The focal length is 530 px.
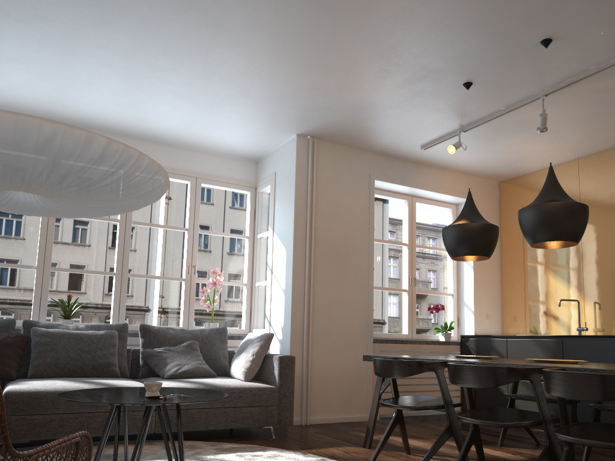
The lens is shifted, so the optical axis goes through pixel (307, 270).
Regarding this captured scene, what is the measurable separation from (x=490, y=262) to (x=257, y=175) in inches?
116

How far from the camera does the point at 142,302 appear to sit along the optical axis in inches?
2201

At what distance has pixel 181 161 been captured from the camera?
5619 mm

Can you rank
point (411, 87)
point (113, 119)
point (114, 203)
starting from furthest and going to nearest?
1. point (113, 119)
2. point (411, 87)
3. point (114, 203)

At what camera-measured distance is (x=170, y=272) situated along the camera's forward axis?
54.6 metres

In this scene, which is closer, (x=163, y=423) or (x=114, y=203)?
(x=163, y=423)

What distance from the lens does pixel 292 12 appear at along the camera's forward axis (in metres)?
3.30

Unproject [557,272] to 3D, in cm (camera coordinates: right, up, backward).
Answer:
(271, -3, -578)

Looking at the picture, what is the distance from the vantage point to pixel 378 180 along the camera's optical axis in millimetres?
5672

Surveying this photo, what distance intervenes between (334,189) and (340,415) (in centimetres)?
223

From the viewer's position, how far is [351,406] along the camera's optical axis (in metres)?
5.22

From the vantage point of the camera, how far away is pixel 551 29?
11.1 feet

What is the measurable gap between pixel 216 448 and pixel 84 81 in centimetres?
304

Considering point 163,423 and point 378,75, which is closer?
point 163,423

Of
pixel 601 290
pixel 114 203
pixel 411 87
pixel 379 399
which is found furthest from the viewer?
pixel 601 290

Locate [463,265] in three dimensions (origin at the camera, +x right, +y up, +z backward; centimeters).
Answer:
(186, 6, -635)

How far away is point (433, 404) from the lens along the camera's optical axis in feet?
10.9

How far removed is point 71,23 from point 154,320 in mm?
25219

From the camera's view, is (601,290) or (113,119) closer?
(113,119)

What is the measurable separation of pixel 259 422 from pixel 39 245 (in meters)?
2.62

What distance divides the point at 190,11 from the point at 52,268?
2.79 m

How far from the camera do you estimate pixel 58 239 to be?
5530 centimetres

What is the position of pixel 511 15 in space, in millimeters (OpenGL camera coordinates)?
(1256, 1568, -3270)
